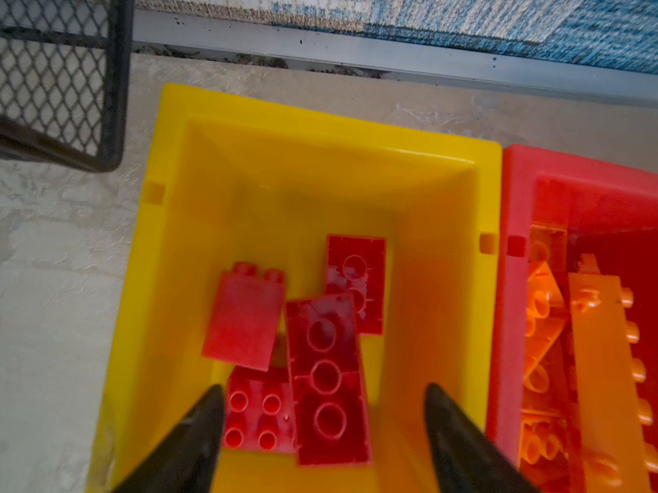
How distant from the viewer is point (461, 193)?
0.346 feet

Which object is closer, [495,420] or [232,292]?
[495,420]

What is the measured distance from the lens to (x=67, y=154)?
6.8 centimetres

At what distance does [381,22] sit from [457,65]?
0.209 feet

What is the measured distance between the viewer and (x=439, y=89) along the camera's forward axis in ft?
0.60

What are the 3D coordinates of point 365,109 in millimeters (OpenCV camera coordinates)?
(23, -83, 177)

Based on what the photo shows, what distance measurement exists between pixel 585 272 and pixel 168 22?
0.29 metres

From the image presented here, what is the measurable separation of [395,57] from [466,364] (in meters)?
0.20

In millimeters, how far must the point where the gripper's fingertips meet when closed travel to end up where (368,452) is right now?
49

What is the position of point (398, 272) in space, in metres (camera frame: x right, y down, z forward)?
(0.040, 0.013, 0.161)

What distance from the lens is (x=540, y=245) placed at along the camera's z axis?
166 mm

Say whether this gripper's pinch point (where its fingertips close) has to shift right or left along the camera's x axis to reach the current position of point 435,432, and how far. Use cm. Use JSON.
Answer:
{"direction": "right", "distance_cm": 3.6}

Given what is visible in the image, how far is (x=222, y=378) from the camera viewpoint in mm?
157

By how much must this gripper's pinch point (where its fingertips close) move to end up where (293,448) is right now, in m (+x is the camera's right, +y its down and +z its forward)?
(-0.015, 0.044, 0.042)

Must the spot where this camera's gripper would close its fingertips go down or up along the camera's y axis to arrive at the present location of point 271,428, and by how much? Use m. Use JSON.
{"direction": "down", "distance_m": 0.035}

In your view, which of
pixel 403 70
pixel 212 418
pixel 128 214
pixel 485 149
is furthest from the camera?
pixel 403 70

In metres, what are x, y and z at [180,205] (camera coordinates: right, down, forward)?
(-0.050, -0.013, 0.092)

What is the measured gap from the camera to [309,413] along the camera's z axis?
12.7 centimetres

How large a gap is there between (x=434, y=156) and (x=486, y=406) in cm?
8.2

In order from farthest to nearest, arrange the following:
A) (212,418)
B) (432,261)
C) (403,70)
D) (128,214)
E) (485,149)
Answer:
(403,70)
(128,214)
(432,261)
(485,149)
(212,418)

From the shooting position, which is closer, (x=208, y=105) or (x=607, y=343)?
(x=208, y=105)

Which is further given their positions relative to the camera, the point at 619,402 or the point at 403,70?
the point at 403,70

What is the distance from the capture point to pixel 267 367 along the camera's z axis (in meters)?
0.13

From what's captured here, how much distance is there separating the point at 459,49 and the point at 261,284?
0.707 ft

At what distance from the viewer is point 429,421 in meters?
0.09

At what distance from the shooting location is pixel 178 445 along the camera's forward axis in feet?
0.22

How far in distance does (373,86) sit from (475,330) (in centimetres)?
15.0
